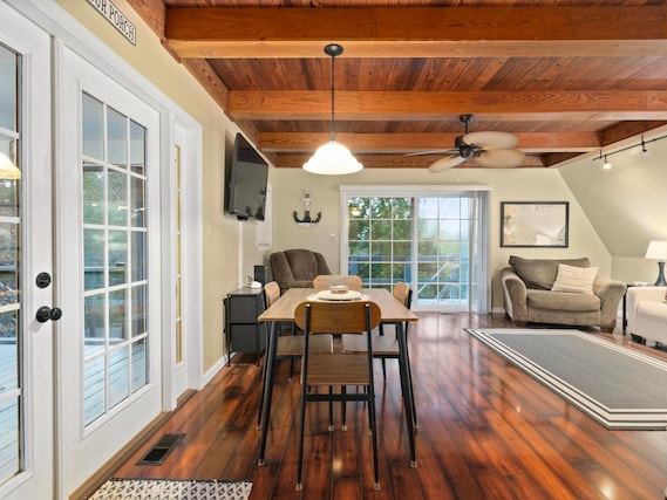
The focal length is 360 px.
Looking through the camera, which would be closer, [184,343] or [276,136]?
[184,343]

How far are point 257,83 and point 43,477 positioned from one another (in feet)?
9.70

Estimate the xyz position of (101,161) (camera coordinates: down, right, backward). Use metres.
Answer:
(-0.44, -1.14, -1.78)

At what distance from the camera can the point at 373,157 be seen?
5.51 metres

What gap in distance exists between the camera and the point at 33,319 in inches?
54.2

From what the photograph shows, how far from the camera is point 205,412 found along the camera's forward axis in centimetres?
240

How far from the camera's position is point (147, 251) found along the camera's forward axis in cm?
218

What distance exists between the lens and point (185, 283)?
2.73 metres

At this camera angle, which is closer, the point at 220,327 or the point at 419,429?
the point at 419,429

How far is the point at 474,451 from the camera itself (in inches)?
76.4

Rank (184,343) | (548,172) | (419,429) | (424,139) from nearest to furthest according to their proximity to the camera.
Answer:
(419,429) → (184,343) → (424,139) → (548,172)

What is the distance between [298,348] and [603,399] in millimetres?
2217

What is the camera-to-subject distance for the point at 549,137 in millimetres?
4423

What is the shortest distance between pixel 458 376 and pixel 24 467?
279 cm

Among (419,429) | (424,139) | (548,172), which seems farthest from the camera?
(548,172)

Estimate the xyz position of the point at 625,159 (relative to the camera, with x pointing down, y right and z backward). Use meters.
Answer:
(-1.12, 3.63, -4.43)

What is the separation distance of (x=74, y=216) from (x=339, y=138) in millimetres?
3438

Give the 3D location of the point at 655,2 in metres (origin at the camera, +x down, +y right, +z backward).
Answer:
(-1.40, 1.83, -2.02)

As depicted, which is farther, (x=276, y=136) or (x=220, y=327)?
(x=276, y=136)

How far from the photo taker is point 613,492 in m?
1.62

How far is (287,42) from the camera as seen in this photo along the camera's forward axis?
2120mm

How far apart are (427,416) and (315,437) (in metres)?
0.76

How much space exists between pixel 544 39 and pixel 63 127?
2493 mm
